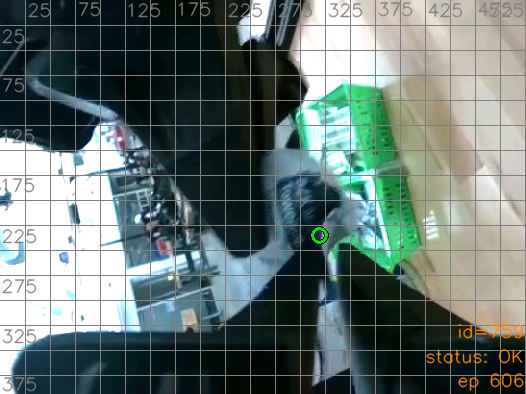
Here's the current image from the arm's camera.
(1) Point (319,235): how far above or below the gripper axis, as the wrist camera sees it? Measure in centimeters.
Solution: Should be 0.9 centimeters up.
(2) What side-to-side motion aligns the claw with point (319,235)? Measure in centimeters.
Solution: 0.5 centimeters left to line up with point (319,235).
